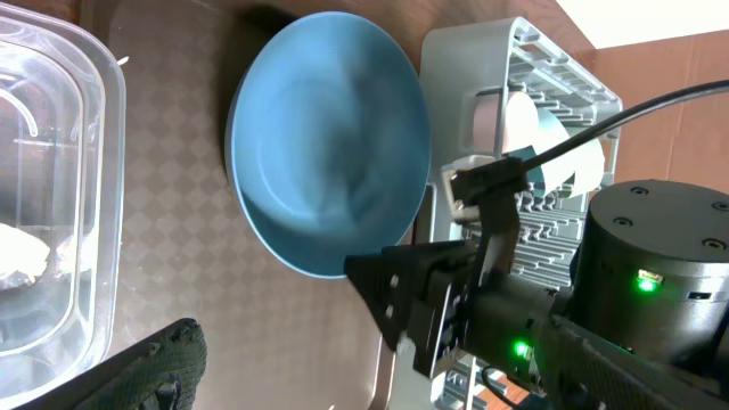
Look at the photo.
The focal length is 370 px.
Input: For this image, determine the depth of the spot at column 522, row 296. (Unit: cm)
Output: 20.4 cm from the camera.
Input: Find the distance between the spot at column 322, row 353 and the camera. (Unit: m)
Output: Estimated at 0.364 m.
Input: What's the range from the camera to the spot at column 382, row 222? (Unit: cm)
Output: It's 35.1 cm away.
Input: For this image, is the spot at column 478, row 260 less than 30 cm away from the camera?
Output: Yes
